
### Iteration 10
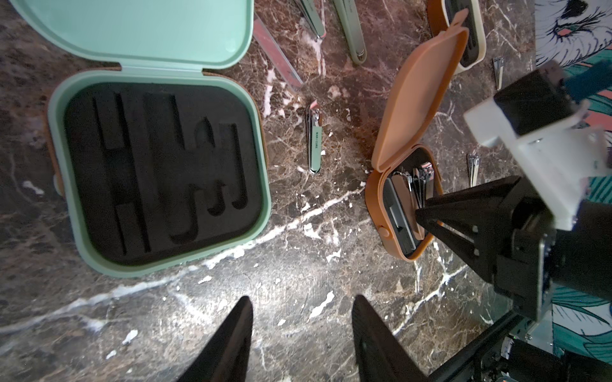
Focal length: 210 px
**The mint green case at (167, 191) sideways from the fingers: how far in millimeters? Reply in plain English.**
I'd say 84 millimeters to the left.

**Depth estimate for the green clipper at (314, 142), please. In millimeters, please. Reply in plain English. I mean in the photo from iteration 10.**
The green clipper at (314, 142) sits about 192 millimeters away.

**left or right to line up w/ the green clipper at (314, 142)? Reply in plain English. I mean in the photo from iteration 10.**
Right, as far as I can tell.


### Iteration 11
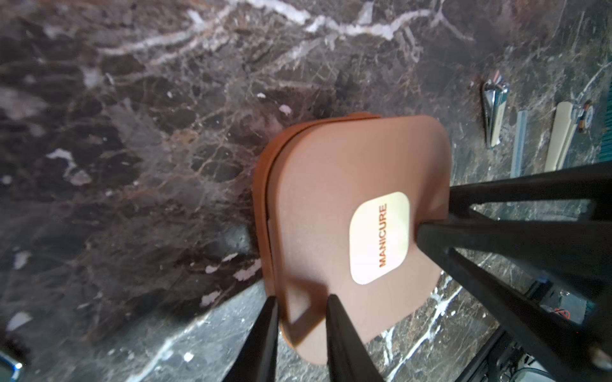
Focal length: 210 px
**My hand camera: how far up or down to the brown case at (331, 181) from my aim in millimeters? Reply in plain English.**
Offset is 51 millimeters up.


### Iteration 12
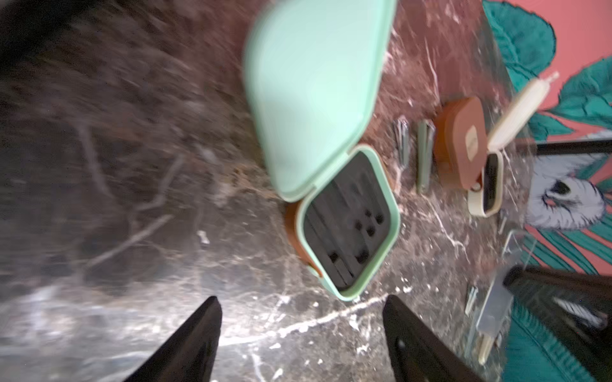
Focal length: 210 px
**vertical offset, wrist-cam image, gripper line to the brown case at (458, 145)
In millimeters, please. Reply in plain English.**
Shift 6 millimeters up to line up.

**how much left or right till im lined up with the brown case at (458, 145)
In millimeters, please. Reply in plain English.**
Should be 207 millimeters to the right.

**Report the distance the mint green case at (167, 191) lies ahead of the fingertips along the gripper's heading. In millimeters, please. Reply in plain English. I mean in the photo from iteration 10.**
That'd be 57 millimeters.

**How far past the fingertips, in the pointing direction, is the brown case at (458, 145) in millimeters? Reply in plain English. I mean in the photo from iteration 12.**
Approx. 210 millimeters.

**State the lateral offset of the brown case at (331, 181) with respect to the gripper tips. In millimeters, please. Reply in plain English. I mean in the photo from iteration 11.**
Roughly 12 millimeters to the right.

